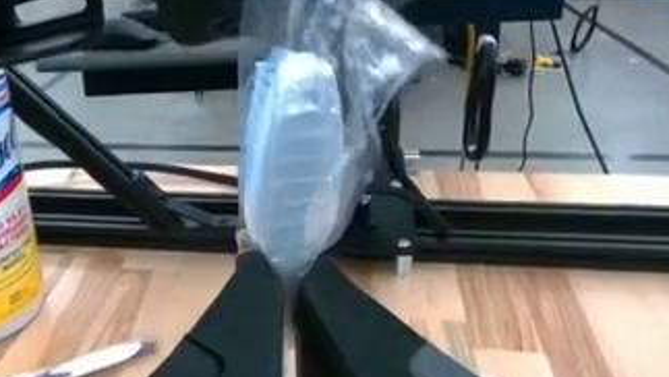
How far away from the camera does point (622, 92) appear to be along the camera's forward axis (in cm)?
374.7

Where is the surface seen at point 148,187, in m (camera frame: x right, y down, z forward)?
(-0.157, -0.001, 0.547)

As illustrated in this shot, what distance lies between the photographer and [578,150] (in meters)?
3.067

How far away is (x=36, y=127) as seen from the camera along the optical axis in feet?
1.669

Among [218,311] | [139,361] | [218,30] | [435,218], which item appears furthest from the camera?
[435,218]

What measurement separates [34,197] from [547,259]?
450 millimetres

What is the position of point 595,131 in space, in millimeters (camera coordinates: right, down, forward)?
(1146, -260, 3239)

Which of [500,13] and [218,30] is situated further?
[500,13]

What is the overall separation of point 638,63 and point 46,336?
4.319 metres

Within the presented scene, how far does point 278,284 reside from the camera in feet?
0.302

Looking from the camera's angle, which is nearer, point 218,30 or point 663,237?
point 218,30

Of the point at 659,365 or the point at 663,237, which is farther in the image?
the point at 663,237

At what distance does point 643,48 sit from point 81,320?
4.623m

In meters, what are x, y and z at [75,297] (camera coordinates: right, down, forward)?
(-0.197, 0.083, 0.489)

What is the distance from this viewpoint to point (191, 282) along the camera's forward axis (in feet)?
1.684

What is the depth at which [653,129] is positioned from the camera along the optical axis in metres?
3.266

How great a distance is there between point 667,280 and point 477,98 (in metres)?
0.921

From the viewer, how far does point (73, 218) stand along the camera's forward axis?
0.567 metres

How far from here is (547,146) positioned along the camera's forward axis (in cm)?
308.9

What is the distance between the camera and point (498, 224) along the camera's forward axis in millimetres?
586

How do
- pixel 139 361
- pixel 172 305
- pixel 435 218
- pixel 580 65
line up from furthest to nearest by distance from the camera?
pixel 580 65 > pixel 435 218 > pixel 172 305 > pixel 139 361

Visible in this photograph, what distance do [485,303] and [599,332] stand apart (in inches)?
2.84

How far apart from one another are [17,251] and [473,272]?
33.6cm
